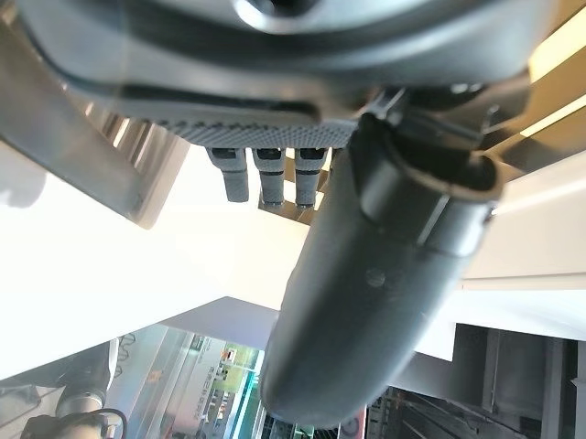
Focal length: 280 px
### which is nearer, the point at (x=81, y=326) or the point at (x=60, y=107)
the point at (x=60, y=107)

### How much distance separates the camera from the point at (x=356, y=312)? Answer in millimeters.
64 millimeters

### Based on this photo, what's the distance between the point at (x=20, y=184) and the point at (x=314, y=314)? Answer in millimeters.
117 millimeters

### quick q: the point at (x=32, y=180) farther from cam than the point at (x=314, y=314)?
yes

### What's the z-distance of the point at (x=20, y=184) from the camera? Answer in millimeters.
100 millimeters

